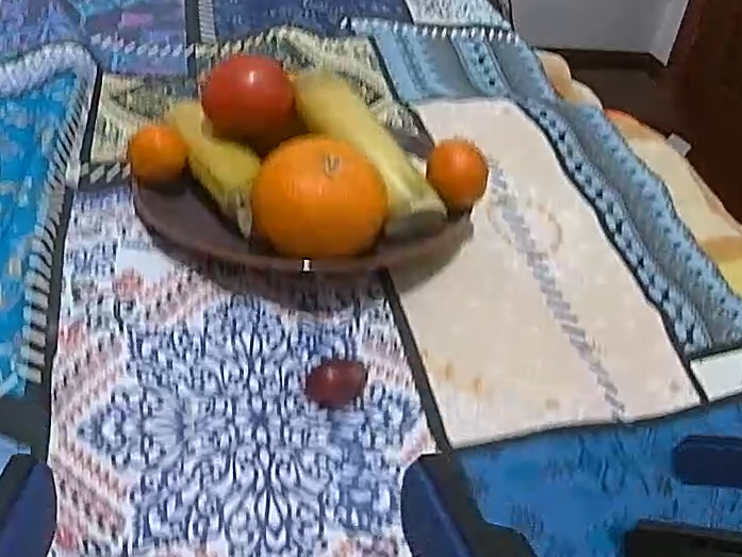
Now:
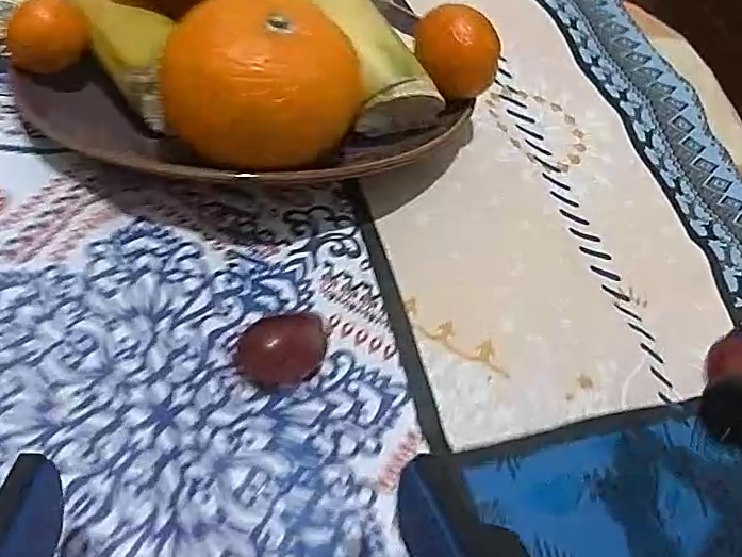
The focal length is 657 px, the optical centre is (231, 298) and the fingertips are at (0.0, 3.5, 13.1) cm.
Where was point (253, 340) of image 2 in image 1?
[316, 375]
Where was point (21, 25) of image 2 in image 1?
[138, 153]
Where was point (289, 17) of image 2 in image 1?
[337, 159]
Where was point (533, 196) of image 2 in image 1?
[519, 277]
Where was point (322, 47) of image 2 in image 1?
[360, 180]
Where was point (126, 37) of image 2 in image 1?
[223, 169]
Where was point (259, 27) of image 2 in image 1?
[317, 167]
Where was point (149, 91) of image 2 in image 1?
[242, 207]
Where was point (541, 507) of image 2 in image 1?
[514, 482]
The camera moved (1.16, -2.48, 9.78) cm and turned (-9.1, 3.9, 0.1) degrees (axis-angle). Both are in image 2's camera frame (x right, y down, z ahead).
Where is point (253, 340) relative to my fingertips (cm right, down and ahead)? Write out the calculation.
Same point in image 1: (316, 375)
Lens distortion: small
Corrected for the turn = (316, 375) rotated by (9.1, -3.9, -0.1) degrees = (270, 270)
Shift in y = 270 - 340 = -70 px
Pixels from centre = 270 - 298 = -28 px
Depth = (focal length × move down - pixels from centre × move ahead) / shift = (657 × (-2.48) - (-28) × 9.78) / (-70) = (-1629.36 - (-273.84)) / (-70) = -1355.52 / (-70) = 19.4 cm
Right of the camera = (x - centre x) × depth / focal length = (253 - 231) × 19.4 / 657 = 0.6 cm
Down from the camera = (y - centre y) × depth / focal length = (340 - 298) × 19.4 / 657 = 1.2 cm
Offset = (right, down, depth) - fingertips = (0.6, 1.2, 19.4) - (0.0, 3.5, 13.1) = (0.6, -2.3, 6.3) cm
Would closing now pinch that exact spot? no
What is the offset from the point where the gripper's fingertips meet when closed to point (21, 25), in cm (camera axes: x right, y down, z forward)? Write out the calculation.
Same point in image 1: (138, 153)
Lens distortion: too large to triangulate
Depth ≈ 23.1 cm
Right of the camera ≈ -8.2 cm
Down from the camera ≈ -10.6 cm
Offset = (right, down, depth) - fingertips = (-8.2, -10.6, 23.1) - (0.0, 3.5, 13.1) = (-8.2, -14.1, 10.0) cm
Would closing now pinch that exact spot? no
